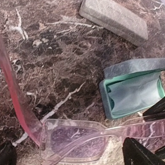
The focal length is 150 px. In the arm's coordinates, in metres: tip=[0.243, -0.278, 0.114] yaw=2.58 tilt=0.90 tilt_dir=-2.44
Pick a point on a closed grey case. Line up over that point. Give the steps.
Closed grey case: at (112, 16)
Going straight down, the gripper lands at: (56, 144)
Offset right in the image ≈ 0.117 m
Offset up in the image ≈ 0.218 m
Image right, in the arm's axes = (cos(yaw), sin(yaw)) = (cos(2.58), sin(2.58)) = (-0.846, 0.533)
Image up, in the arm's axes = (-sin(yaw), cos(yaw)) = (-0.533, -0.846)
Move = offset right × image right + offset up × image up = 0.117 × (-0.846, 0.533) + 0.218 × (-0.533, -0.846) = (-0.215, -0.122) m
New position = tip + move = (0.243, -0.278) + (-0.215, -0.122) = (0.028, -0.400) m
Length of the move = √((-0.215)² + (-0.122)²) = 0.247 m
Lined up before the move (within 0.02 m)? 0.247 ≥ 0.02, so no
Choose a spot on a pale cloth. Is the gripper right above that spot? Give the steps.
Pale cloth: at (132, 93)
Going straight down, the gripper lands at: (56, 144)
Offset right in the image ≈ 0.153 m
Offset up in the image ≈ 0.071 m
Image right, in the arm's axes = (cos(yaw), sin(yaw)) = (cos(2.58), sin(2.58)) = (-0.846, 0.533)
Image up, in the arm's axes = (-sin(yaw), cos(yaw)) = (-0.533, -0.846)
Move = offset right × image right + offset up × image up = 0.153 × (-0.846, 0.533) + 0.071 × (-0.533, -0.846) = (-0.167, 0.021) m
New position = tip + move = (0.243, -0.278) + (-0.167, 0.021) = (0.076, -0.257) m
Length of the move = √((-0.167)² + 0.021²) = 0.168 m
Lined up (within 0.02 m)? 0.168 ≥ 0.02, so no
